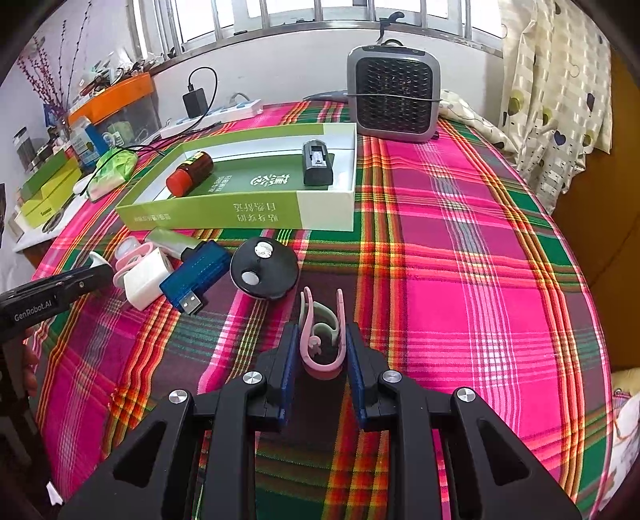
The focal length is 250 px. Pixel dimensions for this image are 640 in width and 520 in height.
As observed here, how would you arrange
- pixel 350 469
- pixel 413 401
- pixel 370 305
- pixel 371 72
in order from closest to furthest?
pixel 413 401, pixel 350 469, pixel 370 305, pixel 371 72

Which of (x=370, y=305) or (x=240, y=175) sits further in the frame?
(x=240, y=175)

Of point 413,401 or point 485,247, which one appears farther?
point 485,247

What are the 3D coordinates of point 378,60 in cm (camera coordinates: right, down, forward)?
(6.9, -24.0, 20.2)

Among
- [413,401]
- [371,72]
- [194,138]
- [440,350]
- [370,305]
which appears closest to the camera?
[413,401]

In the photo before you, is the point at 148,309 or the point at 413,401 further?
the point at 148,309

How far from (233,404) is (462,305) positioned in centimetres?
13.4

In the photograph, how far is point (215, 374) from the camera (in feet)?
0.387

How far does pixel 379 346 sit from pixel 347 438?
5.1cm

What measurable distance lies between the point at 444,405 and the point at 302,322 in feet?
0.251

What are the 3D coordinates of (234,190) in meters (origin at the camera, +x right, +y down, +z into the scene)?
(-0.084, -0.078, 0.226)

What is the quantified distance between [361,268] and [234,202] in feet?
0.333

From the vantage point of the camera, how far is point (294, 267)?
0.151 meters

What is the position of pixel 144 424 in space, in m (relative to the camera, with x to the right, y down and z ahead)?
(-0.051, 0.046, 0.047)

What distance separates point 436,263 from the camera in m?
0.152

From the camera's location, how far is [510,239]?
16.1 centimetres

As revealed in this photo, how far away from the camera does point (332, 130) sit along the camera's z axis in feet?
0.810

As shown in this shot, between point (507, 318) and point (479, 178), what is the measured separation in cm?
17.9

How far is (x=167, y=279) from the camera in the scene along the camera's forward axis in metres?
0.145

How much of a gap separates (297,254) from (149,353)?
0.123 meters

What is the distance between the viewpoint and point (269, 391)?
0.236 feet

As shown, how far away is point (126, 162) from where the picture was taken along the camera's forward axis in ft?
1.074

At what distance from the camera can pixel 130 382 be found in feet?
0.367
